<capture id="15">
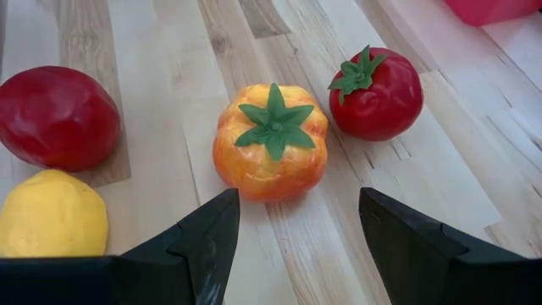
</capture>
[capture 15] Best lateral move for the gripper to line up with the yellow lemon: left.
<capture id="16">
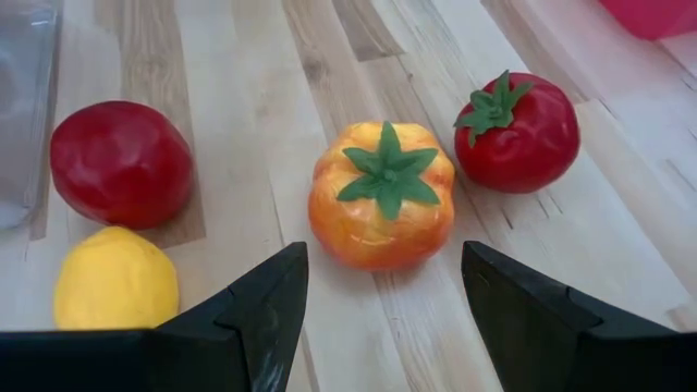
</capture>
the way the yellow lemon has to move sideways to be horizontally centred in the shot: right.
